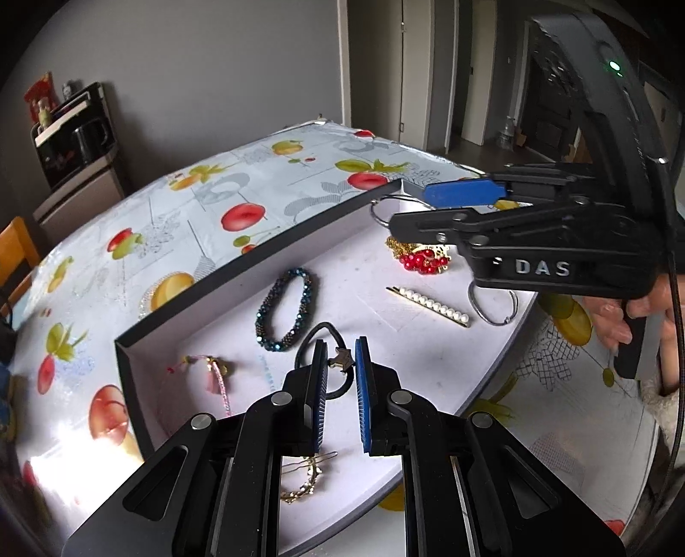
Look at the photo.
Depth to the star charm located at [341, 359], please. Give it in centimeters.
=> 12.7 centimeters.
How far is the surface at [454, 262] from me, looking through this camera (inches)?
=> 8.6 inches.
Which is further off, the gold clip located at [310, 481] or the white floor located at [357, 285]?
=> The white floor.
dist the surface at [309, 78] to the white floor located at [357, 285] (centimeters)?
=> 147.3 centimeters.
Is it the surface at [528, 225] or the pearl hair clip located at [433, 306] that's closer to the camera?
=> The surface at [528, 225].
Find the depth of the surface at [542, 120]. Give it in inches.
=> 90.9 inches.
